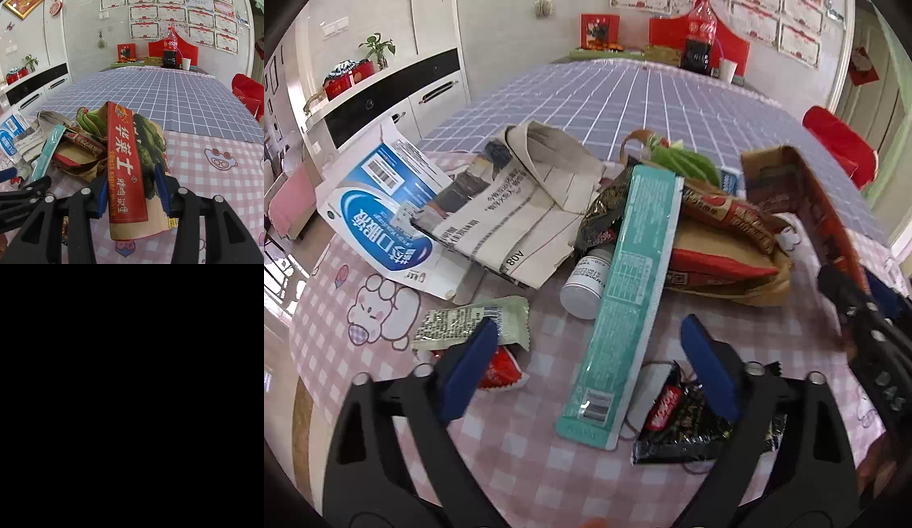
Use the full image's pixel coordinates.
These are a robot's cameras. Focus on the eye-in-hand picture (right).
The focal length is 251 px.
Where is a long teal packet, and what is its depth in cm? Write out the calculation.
Position in the image: (629, 292)
Edge pixels: (600, 299), (655, 316)
Span in pixels = √((655 − 600)² + (316 − 299)²) = 58 px
Real span ≈ 2.8 cm
Distance from the camera = focal length × real span ÷ span in pixels = 251 × 2.8 ÷ 58 = 12.1 cm
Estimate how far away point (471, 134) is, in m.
0.295
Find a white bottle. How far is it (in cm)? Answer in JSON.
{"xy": [584, 285], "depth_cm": 12.7}
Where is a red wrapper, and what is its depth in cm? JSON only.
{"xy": [499, 369], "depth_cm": 10.6}
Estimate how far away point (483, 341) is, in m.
0.090
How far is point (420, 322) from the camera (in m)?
0.133
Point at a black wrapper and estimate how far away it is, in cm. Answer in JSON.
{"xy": [681, 423], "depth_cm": 9.0}
